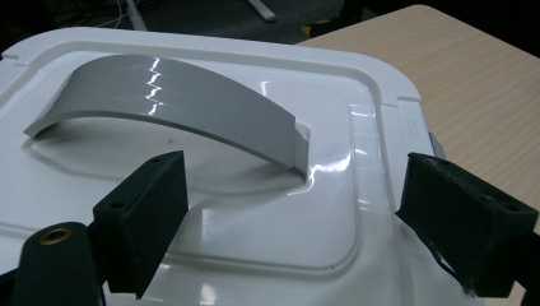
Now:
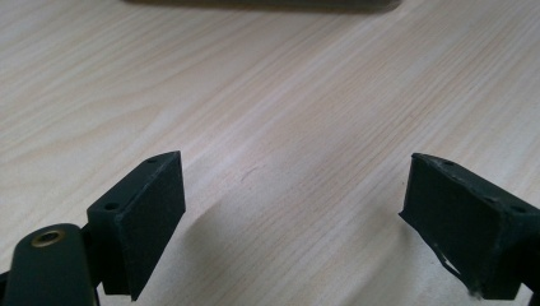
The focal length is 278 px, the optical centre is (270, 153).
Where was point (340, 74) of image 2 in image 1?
out of view
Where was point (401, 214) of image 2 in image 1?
on the gripper
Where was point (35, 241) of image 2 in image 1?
on the gripper
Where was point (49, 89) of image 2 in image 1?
out of view
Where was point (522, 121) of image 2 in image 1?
out of view
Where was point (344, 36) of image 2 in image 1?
out of view
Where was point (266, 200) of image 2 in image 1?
out of view
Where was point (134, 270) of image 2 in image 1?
on the gripper
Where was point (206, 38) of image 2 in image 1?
out of view
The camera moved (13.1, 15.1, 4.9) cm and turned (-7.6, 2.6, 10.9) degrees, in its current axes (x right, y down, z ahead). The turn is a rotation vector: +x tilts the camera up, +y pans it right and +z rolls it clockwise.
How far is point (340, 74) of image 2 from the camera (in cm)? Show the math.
Same point in image 1: out of view, so can't triangulate
Depth ≈ 14.4 cm
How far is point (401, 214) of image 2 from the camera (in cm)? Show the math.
Same point in image 1: it moves with the camera, so can't triangulate
Depth ≈ 10.5 cm
